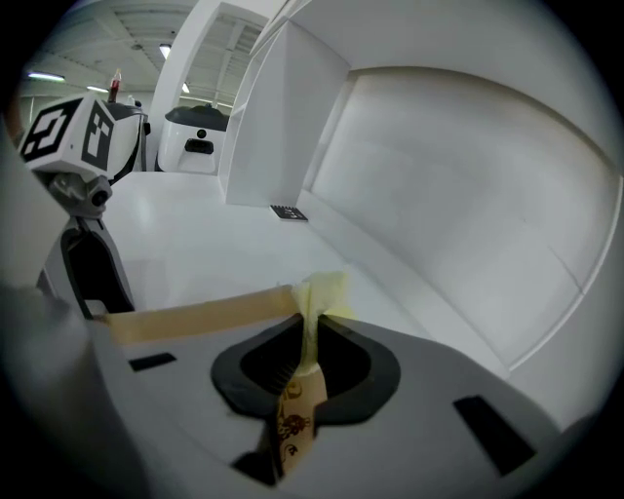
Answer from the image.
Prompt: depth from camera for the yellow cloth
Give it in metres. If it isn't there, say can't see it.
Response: 0.106 m

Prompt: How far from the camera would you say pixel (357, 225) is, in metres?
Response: 0.347 m

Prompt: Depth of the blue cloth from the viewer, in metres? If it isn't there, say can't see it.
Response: can't see it

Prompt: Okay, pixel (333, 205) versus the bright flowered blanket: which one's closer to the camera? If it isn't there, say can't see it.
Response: can't see it

